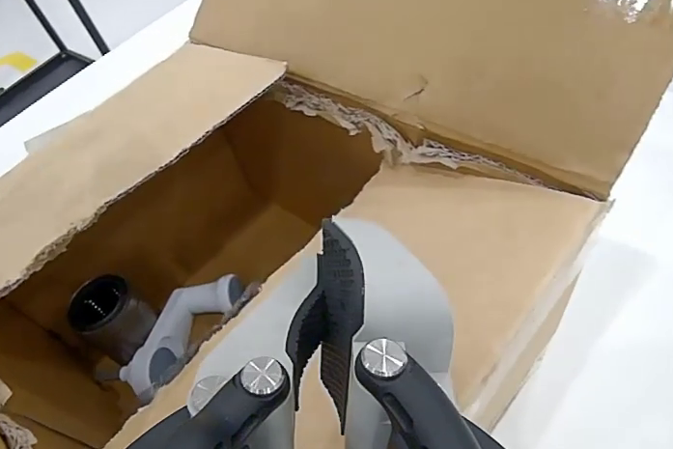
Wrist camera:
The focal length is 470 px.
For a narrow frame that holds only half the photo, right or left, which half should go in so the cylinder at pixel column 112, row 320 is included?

left

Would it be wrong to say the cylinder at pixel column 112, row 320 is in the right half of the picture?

yes

